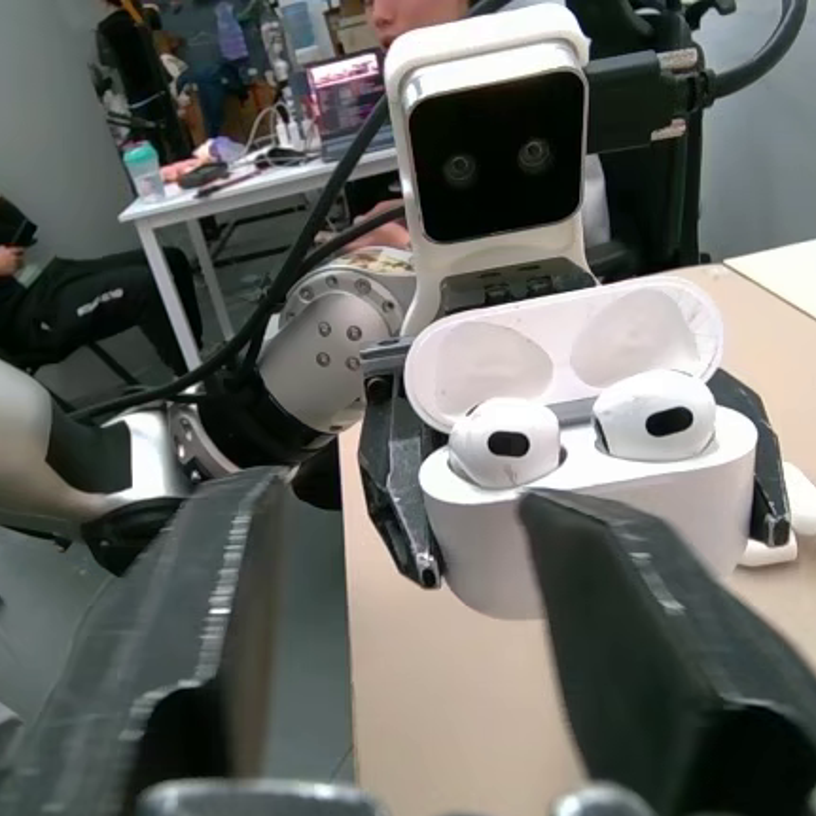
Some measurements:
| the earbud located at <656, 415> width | 1.8 cm |
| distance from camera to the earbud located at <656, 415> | 11.5 cm |
